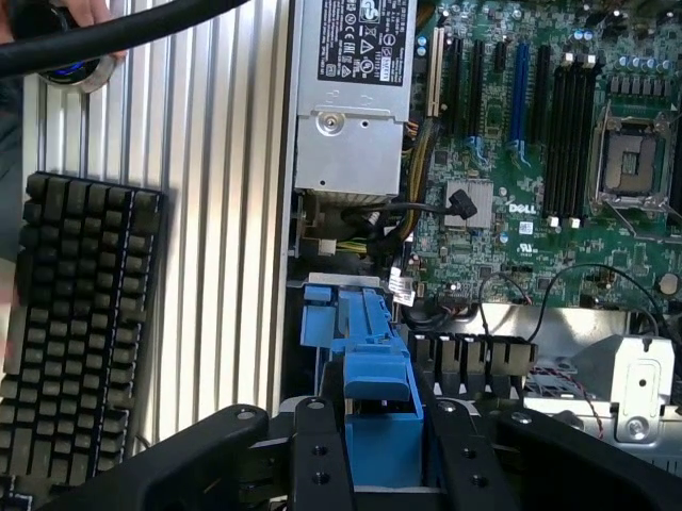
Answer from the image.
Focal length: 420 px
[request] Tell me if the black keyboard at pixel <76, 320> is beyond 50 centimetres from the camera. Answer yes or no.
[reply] No.
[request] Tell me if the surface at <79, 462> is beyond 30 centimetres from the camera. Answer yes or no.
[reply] Yes.
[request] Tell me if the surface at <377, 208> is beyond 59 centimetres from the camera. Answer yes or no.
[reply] No.
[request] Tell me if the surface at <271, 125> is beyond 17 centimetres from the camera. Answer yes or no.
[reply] Yes.
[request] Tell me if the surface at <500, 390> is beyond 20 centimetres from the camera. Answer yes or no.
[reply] Yes.
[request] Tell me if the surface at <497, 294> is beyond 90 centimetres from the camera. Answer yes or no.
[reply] No.
